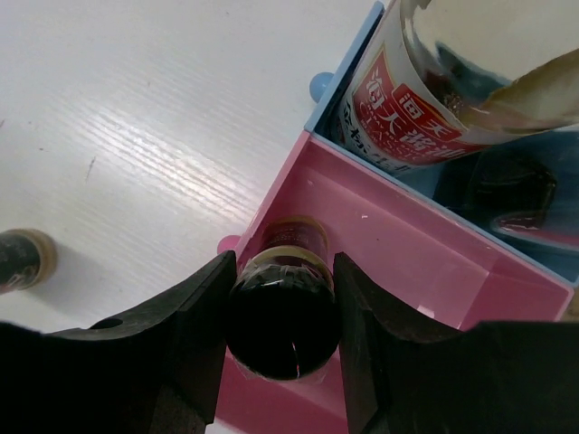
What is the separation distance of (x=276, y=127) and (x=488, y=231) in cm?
14.6

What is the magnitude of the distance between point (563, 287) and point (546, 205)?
0.053 m

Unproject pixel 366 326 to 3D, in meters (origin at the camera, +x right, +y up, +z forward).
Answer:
(0.015, -0.024, 0.075)

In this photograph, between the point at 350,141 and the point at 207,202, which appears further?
the point at 207,202

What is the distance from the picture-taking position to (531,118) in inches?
3.71

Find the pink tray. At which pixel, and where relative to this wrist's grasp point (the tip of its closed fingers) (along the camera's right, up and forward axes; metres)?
(425, 262), offset (0.096, -0.015, 0.101)

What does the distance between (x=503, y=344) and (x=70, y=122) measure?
0.905ft

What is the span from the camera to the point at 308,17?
246mm

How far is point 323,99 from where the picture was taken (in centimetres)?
17.3

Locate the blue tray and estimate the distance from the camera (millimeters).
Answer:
(344,68), 173 millimeters

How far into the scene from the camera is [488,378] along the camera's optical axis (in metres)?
0.033

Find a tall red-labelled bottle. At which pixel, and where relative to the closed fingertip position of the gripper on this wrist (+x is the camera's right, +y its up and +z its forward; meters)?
(407,100), offset (0.039, 0.054, -0.041)

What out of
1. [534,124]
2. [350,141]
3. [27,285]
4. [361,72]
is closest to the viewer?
[534,124]

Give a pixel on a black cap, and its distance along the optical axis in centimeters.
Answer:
(282,316), 10.2 centimeters

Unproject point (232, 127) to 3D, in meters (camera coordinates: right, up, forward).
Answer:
(-0.045, 0.059, 0.243)

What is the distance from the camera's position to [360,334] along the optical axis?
80 millimetres

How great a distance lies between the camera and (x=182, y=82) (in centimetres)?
24.0

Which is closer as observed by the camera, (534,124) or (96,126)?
(534,124)

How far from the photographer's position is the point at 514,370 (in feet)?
0.102

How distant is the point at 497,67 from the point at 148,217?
219mm

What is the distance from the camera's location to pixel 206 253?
0.799ft
